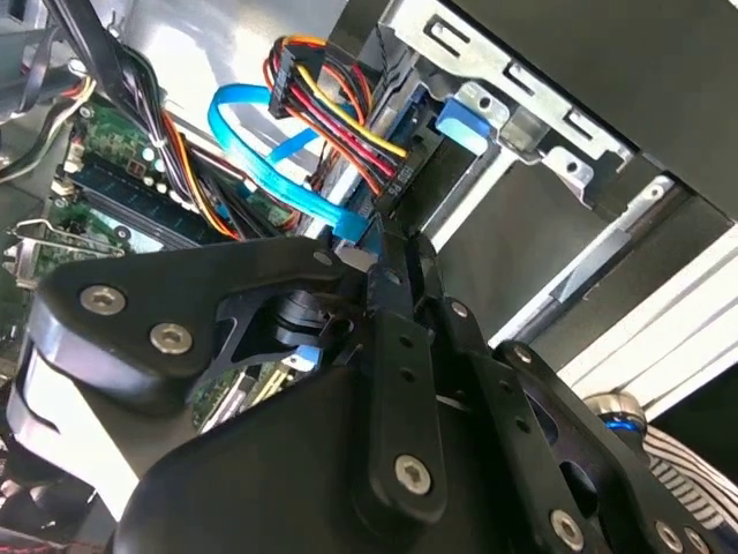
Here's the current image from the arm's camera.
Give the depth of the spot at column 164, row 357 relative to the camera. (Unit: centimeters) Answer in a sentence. From the look of it, the spot at column 164, row 357 is 7.1 cm from the camera.
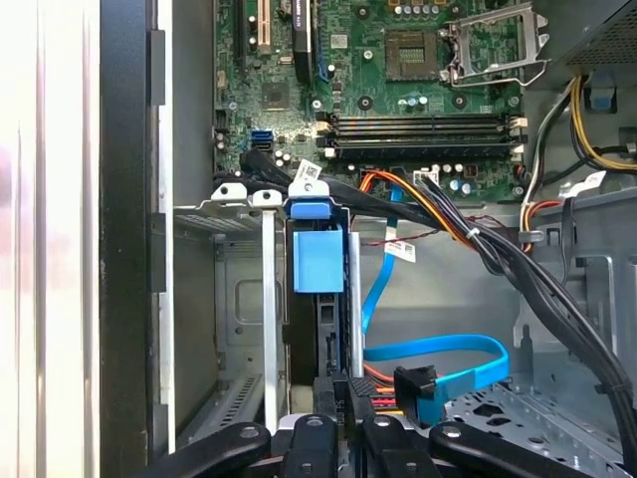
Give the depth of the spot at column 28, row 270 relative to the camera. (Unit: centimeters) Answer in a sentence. From the look of it, the spot at column 28, row 270 is 14.9 cm from the camera.
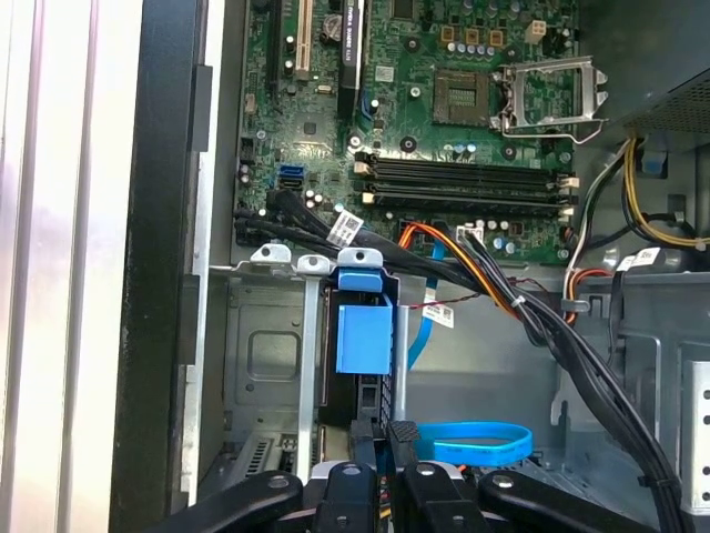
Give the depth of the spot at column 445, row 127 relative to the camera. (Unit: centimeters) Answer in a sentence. From the look of it, the spot at column 445, row 127 is 32.1 cm from the camera.
